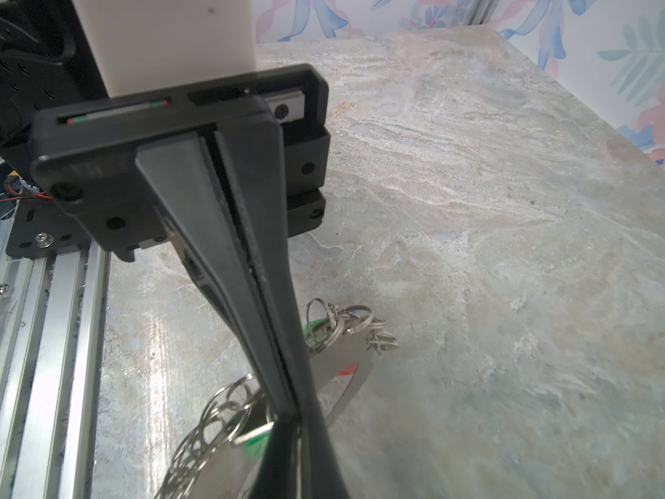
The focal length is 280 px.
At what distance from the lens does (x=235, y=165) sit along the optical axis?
0.081 m

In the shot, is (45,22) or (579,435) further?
(579,435)

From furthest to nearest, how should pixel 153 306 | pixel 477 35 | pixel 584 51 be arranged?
1. pixel 477 35
2. pixel 584 51
3. pixel 153 306

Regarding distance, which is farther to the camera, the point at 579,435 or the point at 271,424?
the point at 579,435

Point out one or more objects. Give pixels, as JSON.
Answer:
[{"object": "green-headed key", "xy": [253, 438]}, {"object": "keyring", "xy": [330, 334]}]

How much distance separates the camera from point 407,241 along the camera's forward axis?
31.5 cm

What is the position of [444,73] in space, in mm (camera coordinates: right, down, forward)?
(186, -281, 507)

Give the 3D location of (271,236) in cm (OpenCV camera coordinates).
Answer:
(-1.8, -0.3, 7.9)

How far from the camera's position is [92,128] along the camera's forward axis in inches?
3.02

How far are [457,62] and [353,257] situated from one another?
0.446 metres

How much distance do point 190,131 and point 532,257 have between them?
35.7 cm

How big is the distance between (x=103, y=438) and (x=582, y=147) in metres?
0.633

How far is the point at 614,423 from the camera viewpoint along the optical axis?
10.05 inches

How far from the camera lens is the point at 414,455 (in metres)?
0.217

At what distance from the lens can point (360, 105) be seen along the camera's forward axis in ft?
1.413

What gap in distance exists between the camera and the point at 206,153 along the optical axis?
81 millimetres

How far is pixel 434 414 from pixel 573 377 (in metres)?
0.132

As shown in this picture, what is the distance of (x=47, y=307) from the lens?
22.0 centimetres
